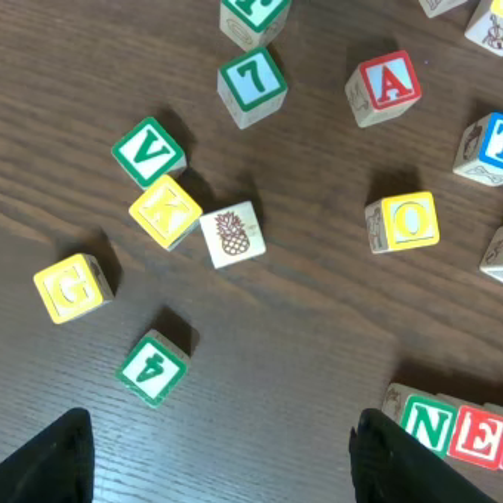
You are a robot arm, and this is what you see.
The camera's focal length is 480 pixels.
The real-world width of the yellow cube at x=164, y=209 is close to 1.3 in.
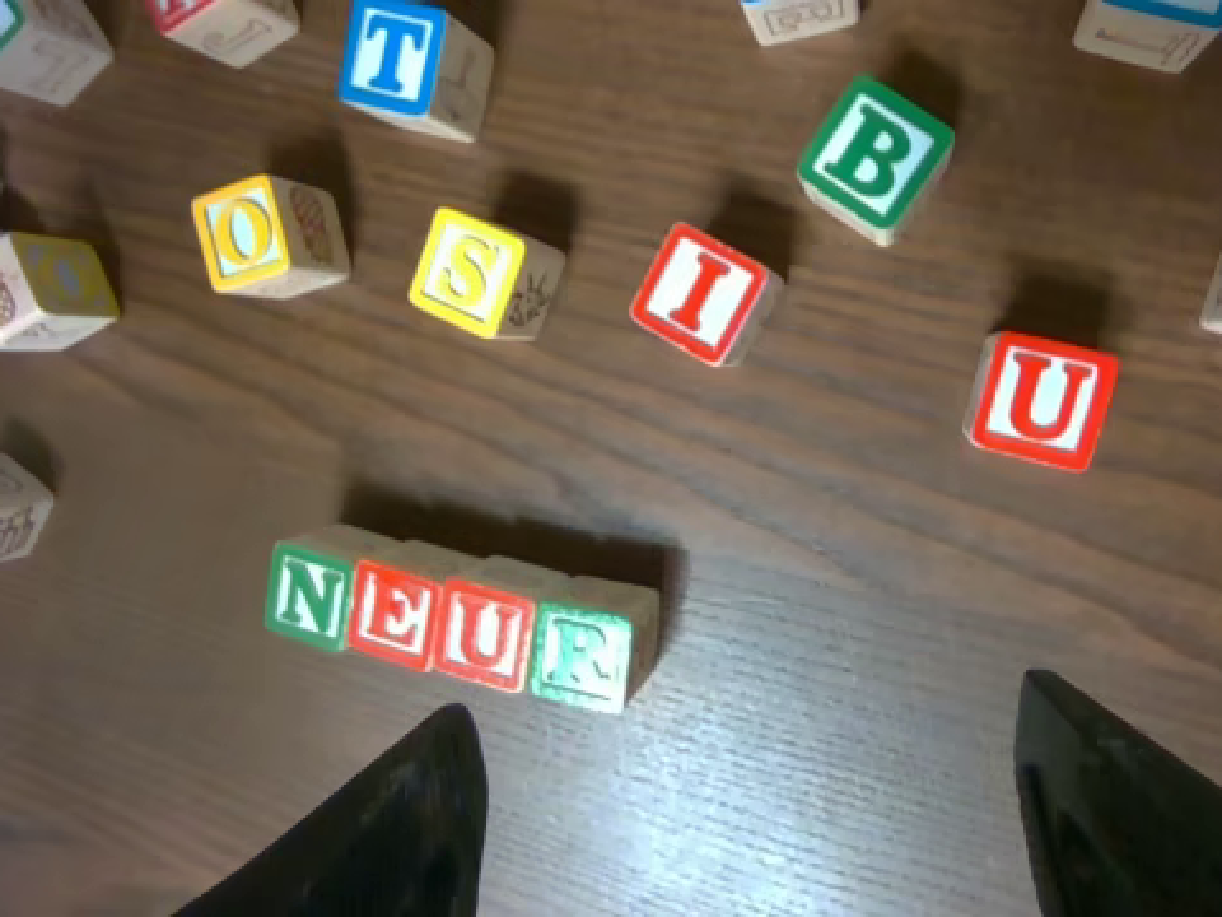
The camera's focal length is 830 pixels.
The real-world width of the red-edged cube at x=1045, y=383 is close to 1.3 in.
